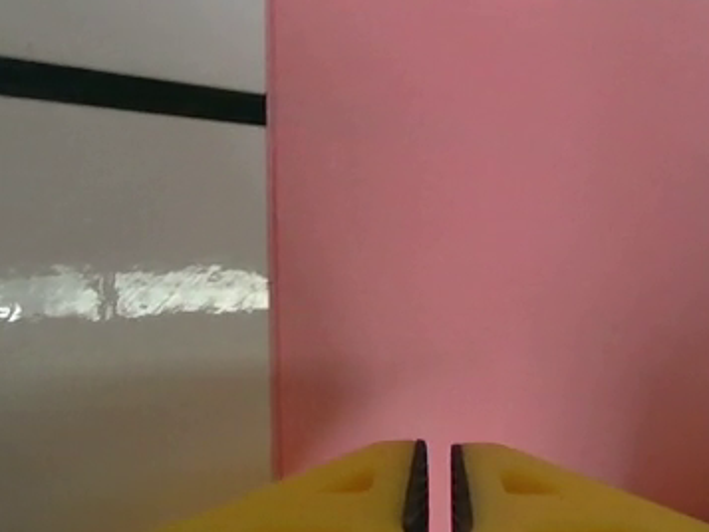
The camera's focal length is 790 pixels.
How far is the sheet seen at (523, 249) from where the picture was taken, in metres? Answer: I'd say 0.120 m.
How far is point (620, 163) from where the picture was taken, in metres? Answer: I'd say 0.128 m.
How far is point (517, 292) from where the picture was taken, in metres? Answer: I'd say 0.121 m.
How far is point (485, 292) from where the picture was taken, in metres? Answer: I'd say 0.117 m.
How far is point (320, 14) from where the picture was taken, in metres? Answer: I'd say 0.097 m.
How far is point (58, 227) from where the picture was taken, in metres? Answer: I'd say 0.084 m.
